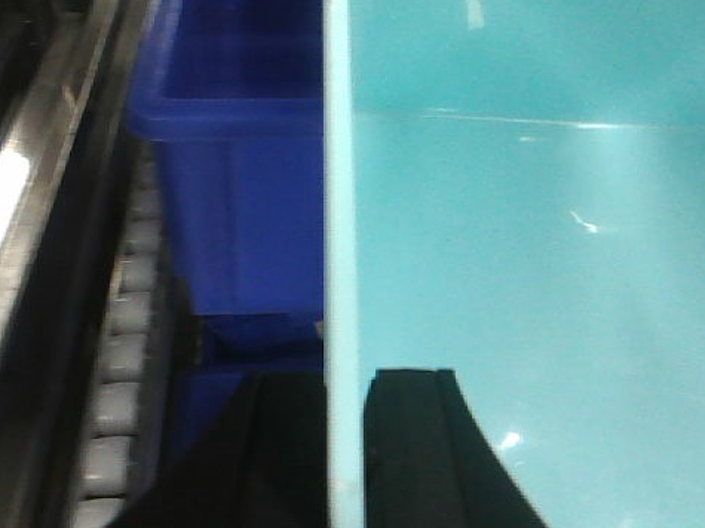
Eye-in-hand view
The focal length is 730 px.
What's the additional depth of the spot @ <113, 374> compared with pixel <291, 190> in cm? 8.0 cm
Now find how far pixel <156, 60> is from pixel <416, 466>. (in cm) 33.8 cm
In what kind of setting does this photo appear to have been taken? It appears to be an industrial or warehouse setting with a roller conveyor.
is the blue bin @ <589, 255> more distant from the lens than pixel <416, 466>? yes
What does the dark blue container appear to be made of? Plastic
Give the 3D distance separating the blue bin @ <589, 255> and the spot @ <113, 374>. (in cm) 34.9 cm
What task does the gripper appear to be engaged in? It appears to be handling a light teal container by its edge, which lies between the gripper's dark fingers.
